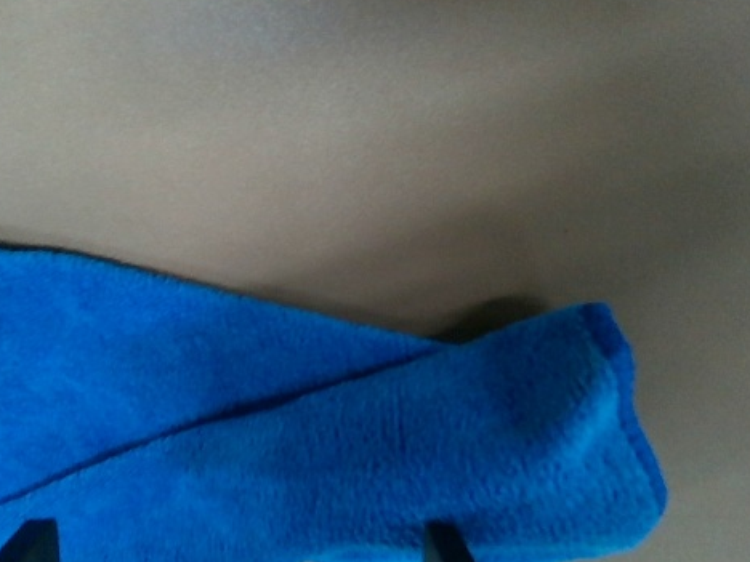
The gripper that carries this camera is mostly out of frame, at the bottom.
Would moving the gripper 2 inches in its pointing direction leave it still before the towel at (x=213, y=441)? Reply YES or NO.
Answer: NO
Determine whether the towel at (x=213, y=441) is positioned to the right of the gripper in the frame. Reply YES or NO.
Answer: NO
